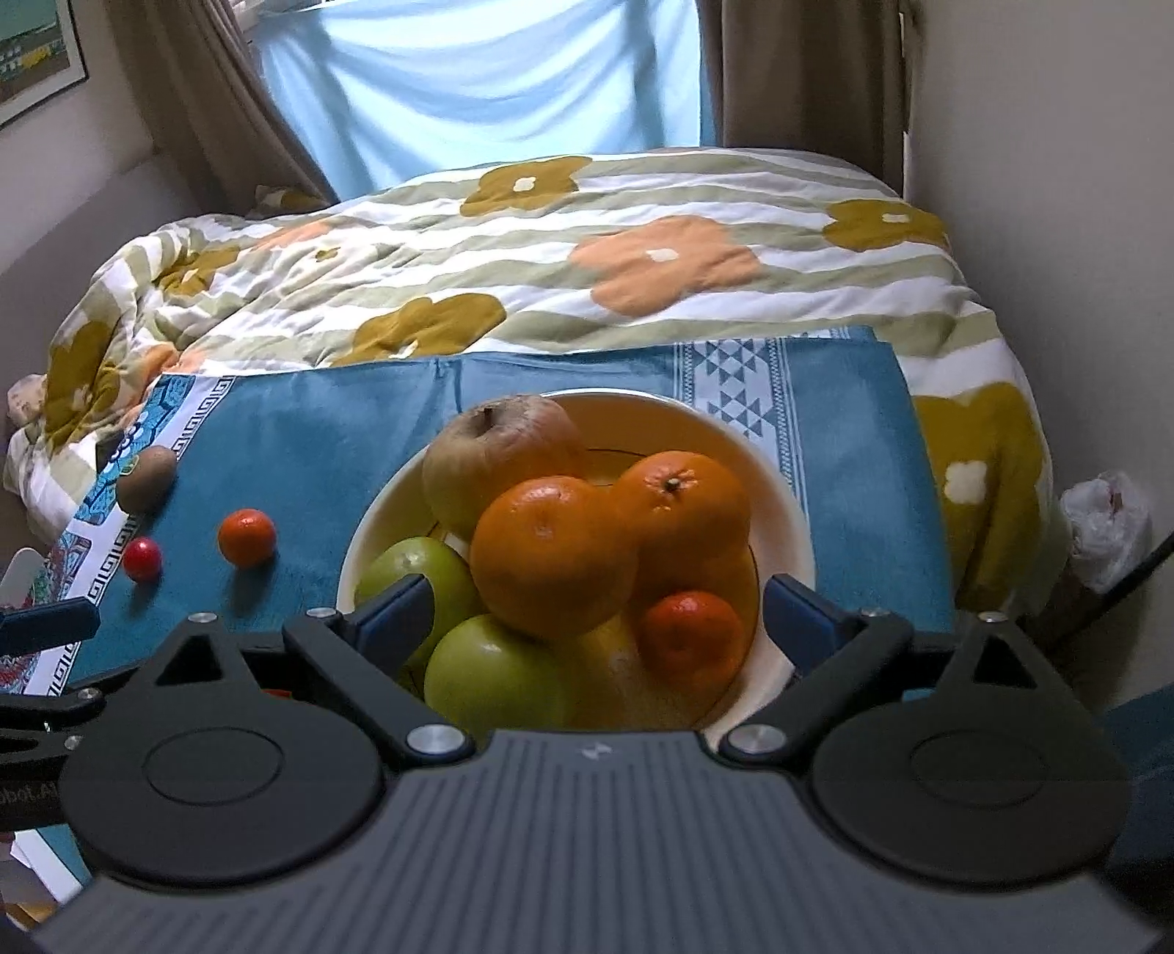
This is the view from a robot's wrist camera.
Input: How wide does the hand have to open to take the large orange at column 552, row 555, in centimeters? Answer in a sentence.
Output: Edge to edge, the large orange at column 552, row 555 spans 5.4 centimetres.
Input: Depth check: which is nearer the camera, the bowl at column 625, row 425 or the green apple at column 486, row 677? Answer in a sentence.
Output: Depth-wise, of the bowl at column 625, row 425 and the green apple at column 486, row 677, the nearer is the green apple.
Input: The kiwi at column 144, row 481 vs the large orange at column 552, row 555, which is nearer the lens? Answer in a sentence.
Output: Between the kiwi at column 144, row 481 and the large orange at column 552, row 555, the one closer to the camera is the large orange.
